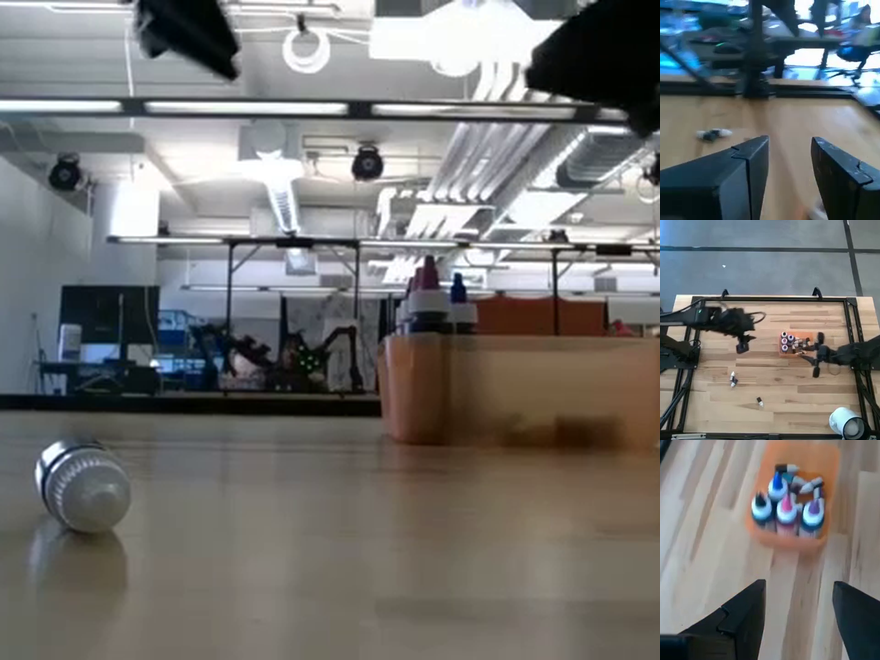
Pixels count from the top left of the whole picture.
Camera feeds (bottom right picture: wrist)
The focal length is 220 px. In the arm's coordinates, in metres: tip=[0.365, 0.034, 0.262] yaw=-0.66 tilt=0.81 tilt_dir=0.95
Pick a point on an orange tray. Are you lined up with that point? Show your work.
Orange tray: pixel (826, 458)
Where the gripper would land if lowered vertically: (798, 640)
Offset right in the picture ≈ 0.070 m
Offset up in the picture ≈ 0.344 m
Picture right, in the arm's axes = (cos(yaw), sin(yaw)) = (cos(-0.66), sin(-0.66)) = (0.790, -0.613)
Picture up, in the arm's axes = (-sin(yaw), cos(yaw)) = (0.613, 0.790)
Move = offset right × picture right + offset up × picture up = 0.070 × (0.790, -0.613) + 0.344 × (0.613, 0.790) = (0.266, 0.229) m
Goal = tip + move = (0.365, 0.034) + (0.266, 0.229) = (0.631, 0.263) m
Length of the move = √(0.266² + 0.229²) = 0.351 m
Lined up (within 0.02 m)? 0.351 ≥ 0.02, so no
